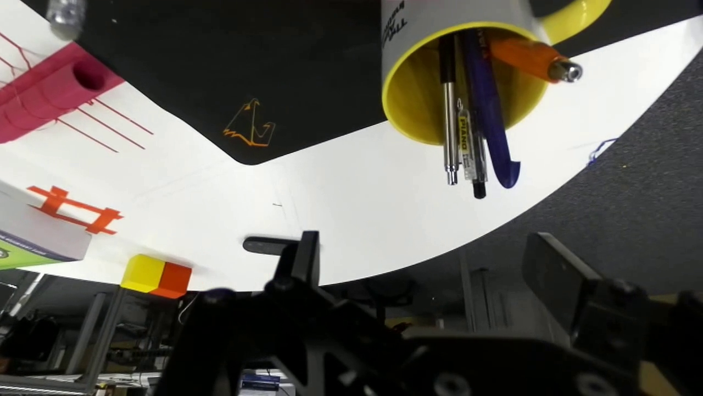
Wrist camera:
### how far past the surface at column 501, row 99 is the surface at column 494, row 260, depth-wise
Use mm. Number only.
2239

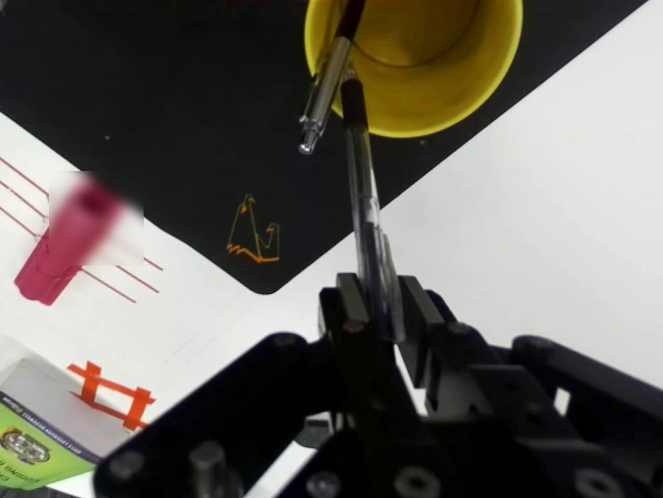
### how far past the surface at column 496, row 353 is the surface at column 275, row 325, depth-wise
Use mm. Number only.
341

